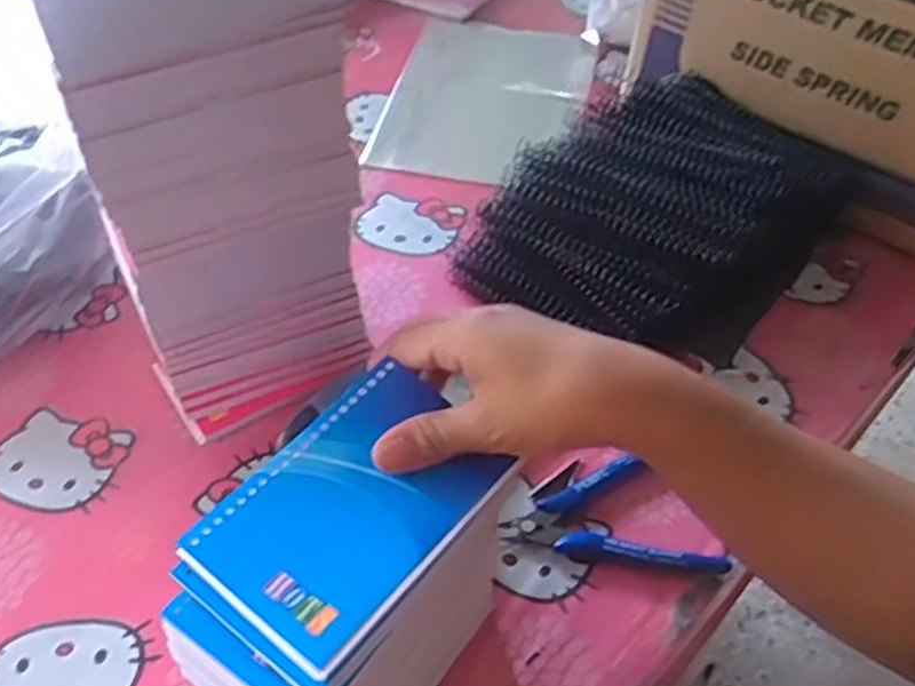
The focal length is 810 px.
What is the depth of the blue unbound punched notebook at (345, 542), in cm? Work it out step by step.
Edge pixels: (233, 613), (447, 402)
Real span: about 12.7 cm
Span in the image = sqrt((447 - 233)^2 + (613 - 402)^2) = 301 px
Depth = focal length * real span / span in the image = 810 * 12.7 / 301 = 34.2 cm
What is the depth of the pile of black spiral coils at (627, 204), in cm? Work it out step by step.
Edge pixels: (525, 154), (781, 295)
Real span: about 20.9 cm
Span in the image = sqrt((781 - 525)^2 + (295 - 154)^2) = 292 px
Depth = focal length * real span / span in the image = 810 * 20.9 / 292 = 58.0 cm
